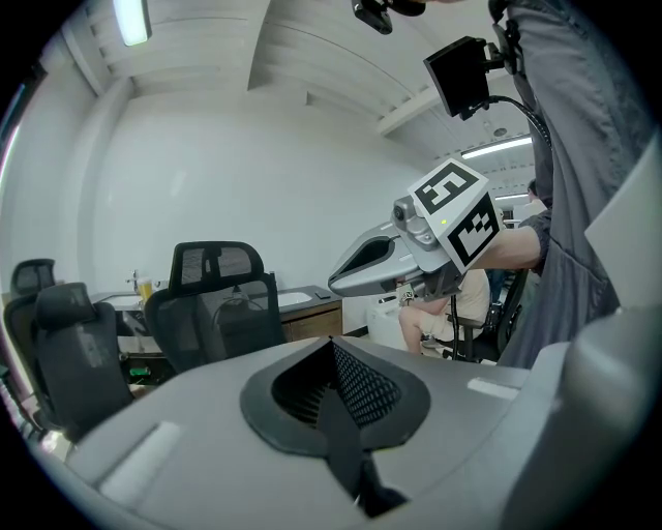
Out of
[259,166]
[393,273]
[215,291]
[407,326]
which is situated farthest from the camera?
[259,166]

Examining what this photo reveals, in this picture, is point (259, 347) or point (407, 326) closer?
point (259, 347)

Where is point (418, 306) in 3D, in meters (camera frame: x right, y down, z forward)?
(0.615, 0.326, 0.996)

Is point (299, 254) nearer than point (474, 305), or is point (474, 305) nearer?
point (474, 305)

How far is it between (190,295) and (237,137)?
5.017ft

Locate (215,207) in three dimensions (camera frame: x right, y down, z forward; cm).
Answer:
(-95.9, -44.3, 108.2)

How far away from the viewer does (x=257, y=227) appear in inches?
49.82

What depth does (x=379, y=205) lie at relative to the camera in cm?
197.9

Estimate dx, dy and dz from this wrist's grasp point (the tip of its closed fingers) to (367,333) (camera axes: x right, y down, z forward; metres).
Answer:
(0.434, 0.837, 1.664)

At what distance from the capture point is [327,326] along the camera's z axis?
1.045 metres

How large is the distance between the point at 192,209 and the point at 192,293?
1034 mm

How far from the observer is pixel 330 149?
1.609 meters

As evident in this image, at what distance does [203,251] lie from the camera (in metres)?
0.465

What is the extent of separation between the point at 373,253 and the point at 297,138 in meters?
1.824

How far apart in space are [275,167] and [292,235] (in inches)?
27.15

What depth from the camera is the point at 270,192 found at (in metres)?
1.308

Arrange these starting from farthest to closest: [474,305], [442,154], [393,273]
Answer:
[442,154] > [474,305] > [393,273]

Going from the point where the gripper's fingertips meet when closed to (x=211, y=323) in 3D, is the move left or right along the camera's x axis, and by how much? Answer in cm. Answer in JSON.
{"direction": "left", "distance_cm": 41.5}

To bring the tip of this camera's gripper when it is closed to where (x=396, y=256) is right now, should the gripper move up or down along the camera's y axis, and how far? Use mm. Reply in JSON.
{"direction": "up", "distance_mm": 59}

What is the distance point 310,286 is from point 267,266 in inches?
18.06

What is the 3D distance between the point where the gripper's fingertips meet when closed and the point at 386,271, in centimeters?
8.6

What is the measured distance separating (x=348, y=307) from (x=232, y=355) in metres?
1.334

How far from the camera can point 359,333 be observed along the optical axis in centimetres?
174.8

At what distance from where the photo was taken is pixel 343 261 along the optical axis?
20.6 cm

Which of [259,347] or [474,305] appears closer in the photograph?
[259,347]

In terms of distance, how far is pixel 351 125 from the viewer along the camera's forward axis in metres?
1.757

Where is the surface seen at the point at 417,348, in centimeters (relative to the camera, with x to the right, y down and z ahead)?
(65.3, 66.6, 100.7)
